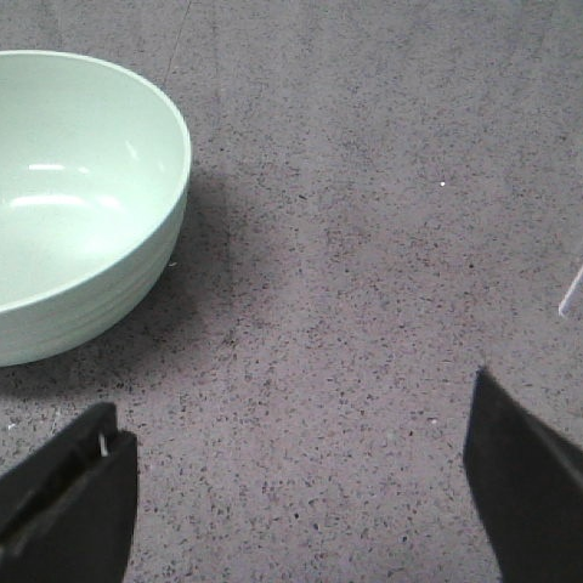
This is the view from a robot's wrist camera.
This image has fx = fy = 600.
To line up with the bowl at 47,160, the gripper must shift left.
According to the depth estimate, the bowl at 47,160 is 379 millimetres from the camera.
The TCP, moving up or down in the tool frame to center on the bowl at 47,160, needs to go 7 millimetres up.
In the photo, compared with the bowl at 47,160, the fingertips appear lower.
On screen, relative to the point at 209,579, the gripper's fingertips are higher.
